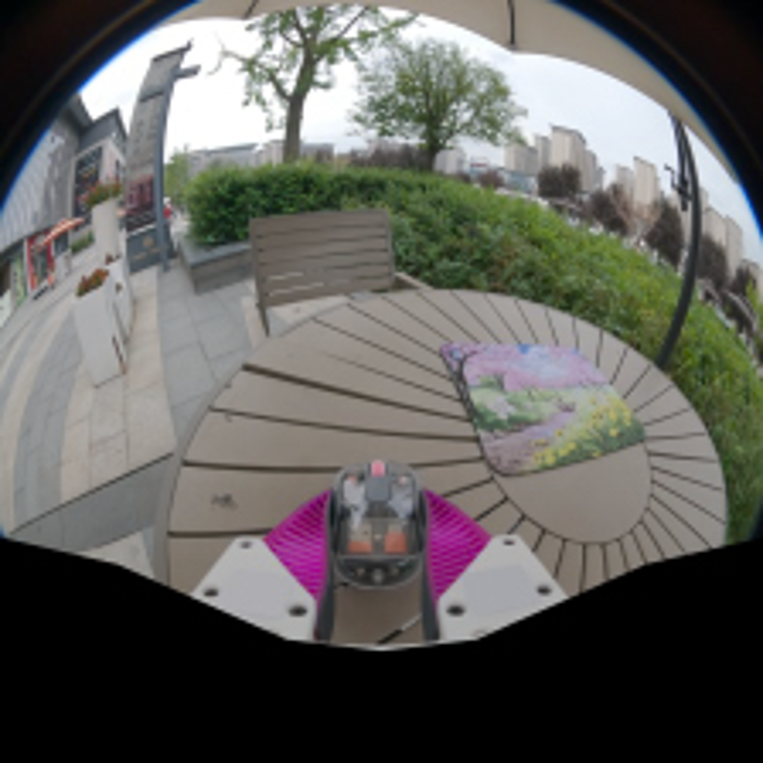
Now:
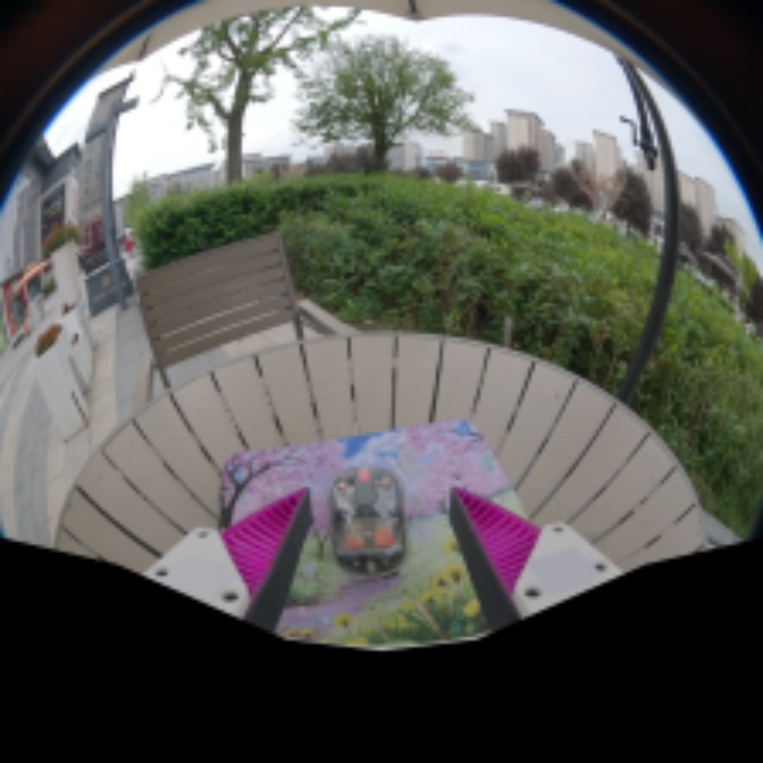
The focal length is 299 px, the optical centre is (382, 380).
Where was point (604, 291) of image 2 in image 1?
[636, 307]
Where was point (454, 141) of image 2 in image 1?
[500, 151]
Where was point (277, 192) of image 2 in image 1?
[337, 178]
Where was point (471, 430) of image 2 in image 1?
[581, 355]
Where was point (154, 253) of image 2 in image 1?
[211, 218]
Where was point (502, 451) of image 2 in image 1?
[598, 368]
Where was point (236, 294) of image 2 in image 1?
[345, 255]
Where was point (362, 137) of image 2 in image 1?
[416, 137]
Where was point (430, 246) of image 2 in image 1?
[488, 249]
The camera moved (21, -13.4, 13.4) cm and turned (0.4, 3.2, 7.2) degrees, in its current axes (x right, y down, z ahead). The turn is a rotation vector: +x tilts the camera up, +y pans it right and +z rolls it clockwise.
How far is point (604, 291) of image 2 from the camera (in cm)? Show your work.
Match in image 1: (636, 307)
Lens distortion: too large to triangulate
Depth by eye ≈ 109.4 cm
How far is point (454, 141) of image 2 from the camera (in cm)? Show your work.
Match in image 1: (500, 151)
Lens distortion: too large to triangulate
Depth by eye ≈ 464.1 cm
